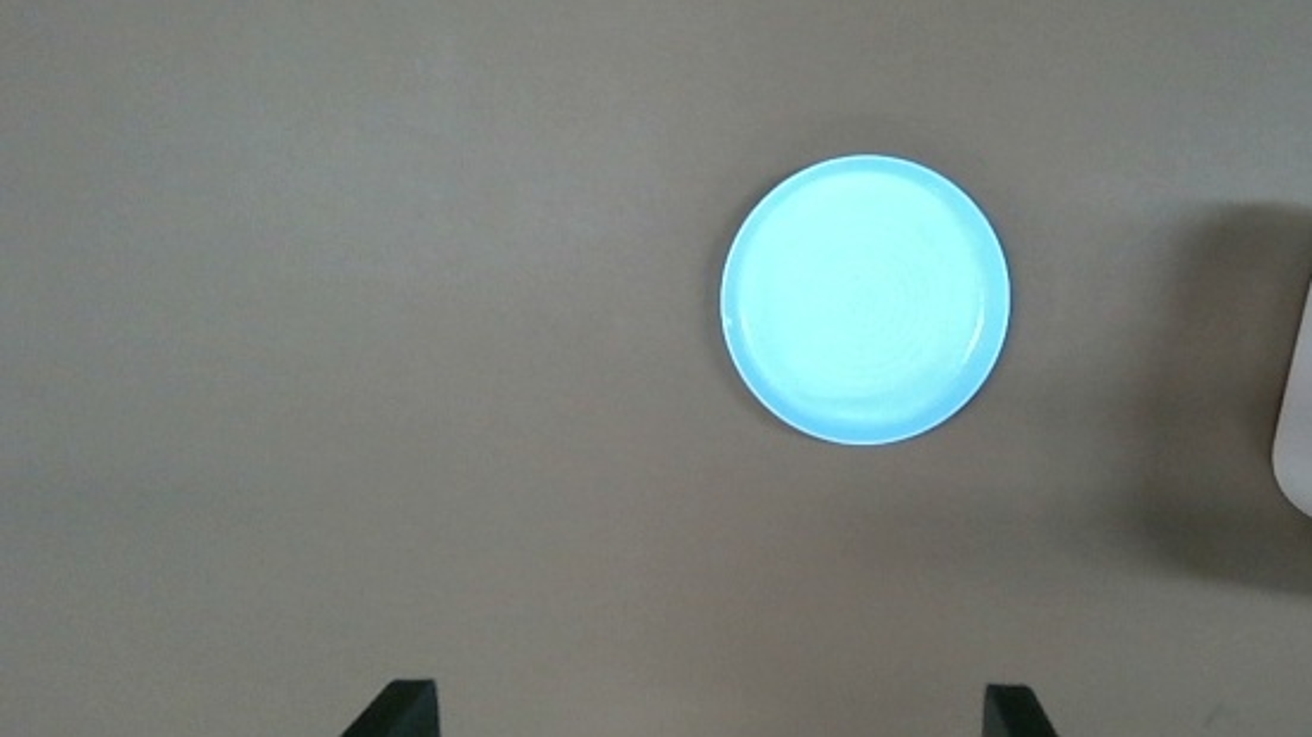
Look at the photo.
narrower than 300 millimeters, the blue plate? Yes
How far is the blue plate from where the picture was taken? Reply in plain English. 606 millimeters or so.
